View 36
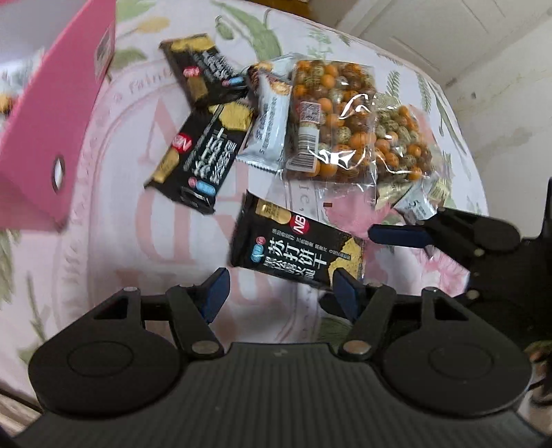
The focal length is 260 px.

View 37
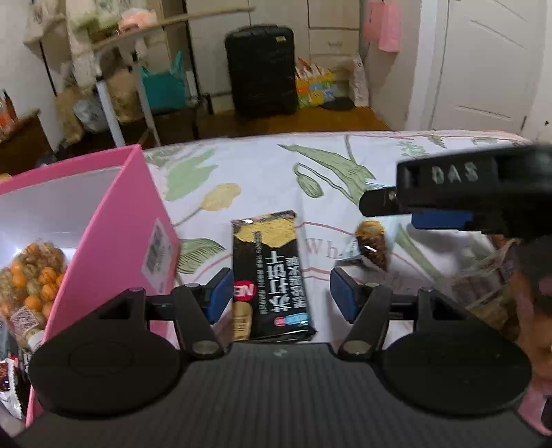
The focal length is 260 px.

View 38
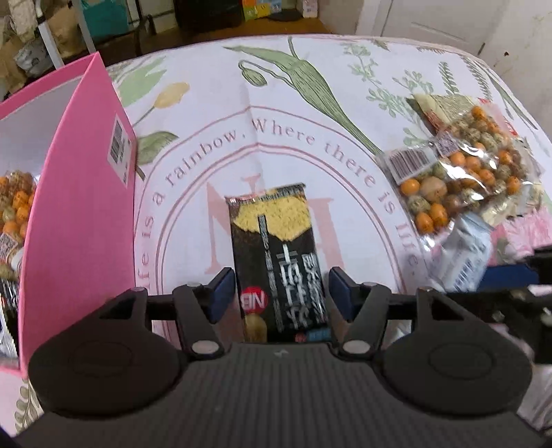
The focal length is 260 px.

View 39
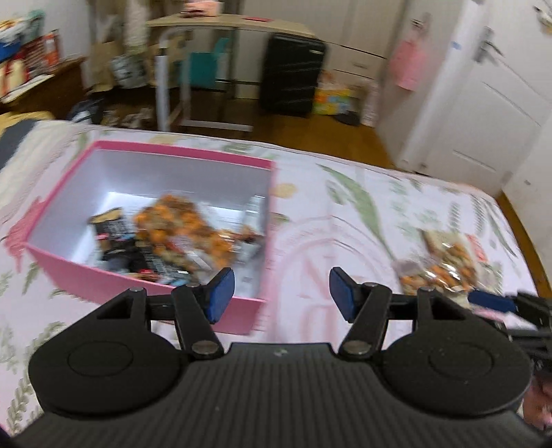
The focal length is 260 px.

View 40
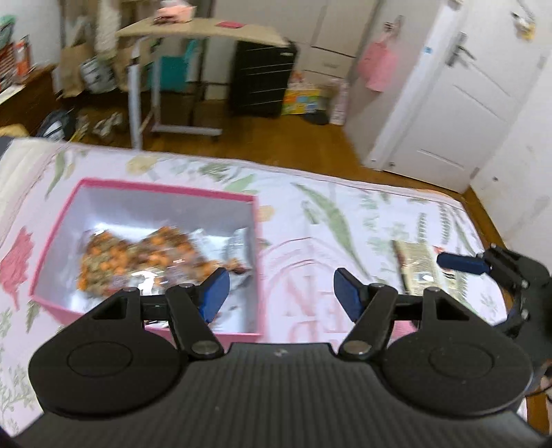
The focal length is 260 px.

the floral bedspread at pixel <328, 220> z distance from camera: 51.1 cm
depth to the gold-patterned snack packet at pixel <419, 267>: 43.3 cm
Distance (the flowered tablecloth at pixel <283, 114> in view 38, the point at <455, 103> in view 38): 18.9 cm
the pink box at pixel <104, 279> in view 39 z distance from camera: 19.4 cm
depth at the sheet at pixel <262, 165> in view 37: 30.5 cm
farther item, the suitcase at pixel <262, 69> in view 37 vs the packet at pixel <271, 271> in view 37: the suitcase
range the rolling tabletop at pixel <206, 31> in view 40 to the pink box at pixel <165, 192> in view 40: 63.5 cm
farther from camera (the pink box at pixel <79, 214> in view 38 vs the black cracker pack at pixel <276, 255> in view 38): the black cracker pack
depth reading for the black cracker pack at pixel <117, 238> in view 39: 27.1 cm
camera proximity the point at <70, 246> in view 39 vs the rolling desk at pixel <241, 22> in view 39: the point at <70, 246> in view 39
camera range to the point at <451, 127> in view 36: 43.5 cm
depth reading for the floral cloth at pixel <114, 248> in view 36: 15.5 cm
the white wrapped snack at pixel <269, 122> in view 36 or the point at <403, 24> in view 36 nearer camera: the white wrapped snack at pixel <269, 122> in view 36
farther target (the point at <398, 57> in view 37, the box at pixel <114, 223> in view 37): the point at <398, 57> in view 37
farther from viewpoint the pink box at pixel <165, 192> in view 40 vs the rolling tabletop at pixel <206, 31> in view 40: the rolling tabletop
